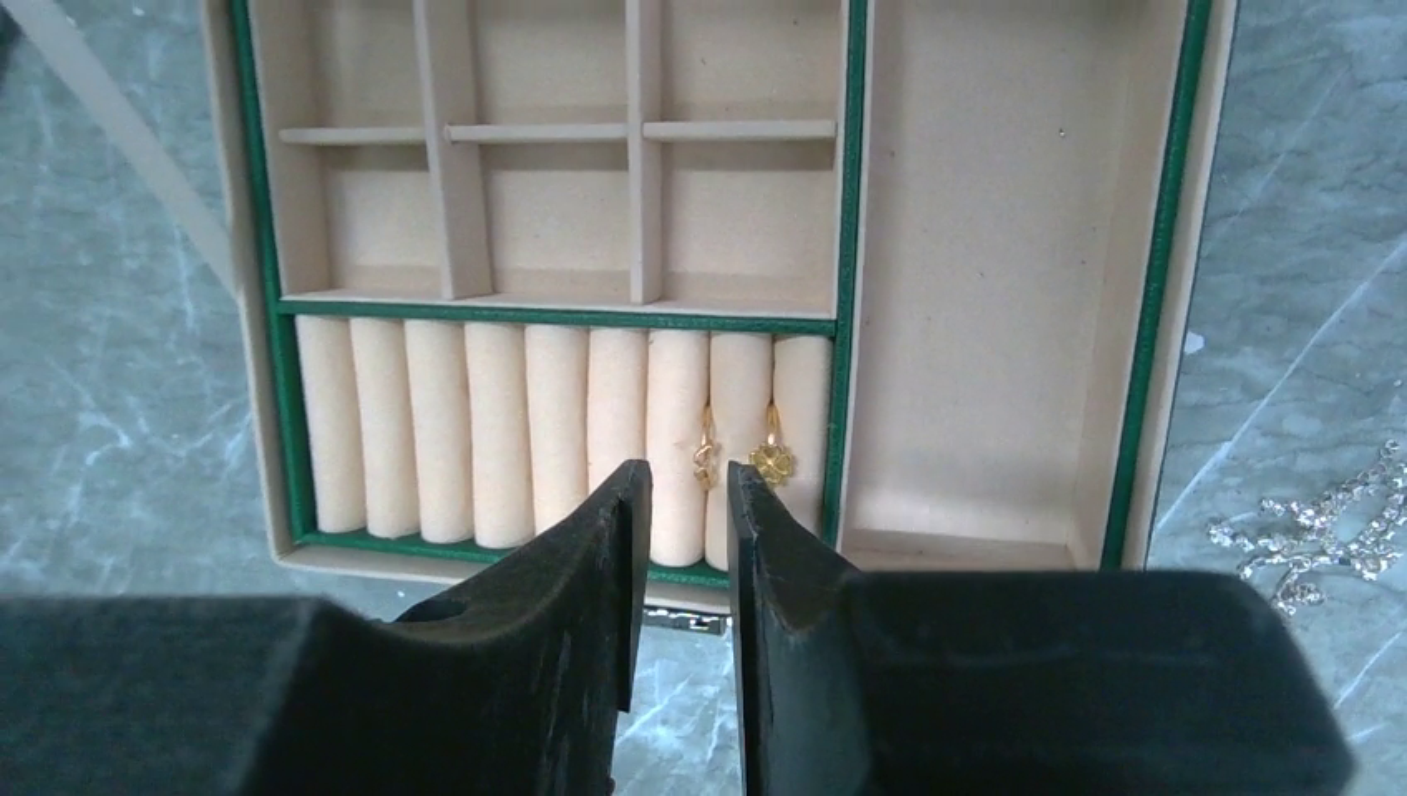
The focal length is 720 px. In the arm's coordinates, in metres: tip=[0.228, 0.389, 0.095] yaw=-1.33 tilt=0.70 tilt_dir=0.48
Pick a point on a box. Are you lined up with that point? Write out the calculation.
Box: at (886, 178)
Where the gripper would land if lowered straight down: (717, 446)
Gap right in the image ≈ 0.039 m
Gap up in the image ≈ 0.065 m
Image right, in the arm's axes = (cos(yaw), sin(yaw)) = (cos(-1.33), sin(-1.33)) = (0.238, -0.971)
Image up, in the arm's axes = (-sin(yaw), cos(yaw)) = (0.971, 0.238)
Move = gap right × image right + gap up × image up = 0.039 × (0.238, -0.971) + 0.065 × (0.971, 0.238) = (0.072, -0.022) m
Goal = tip + move = (0.228, 0.389) + (0.072, -0.022) = (0.300, 0.367) m
Distance to move = √(0.072² + (-0.022)²) = 0.075 m
Lined up (within 0.02 m)? 0.075 ≥ 0.02, so no
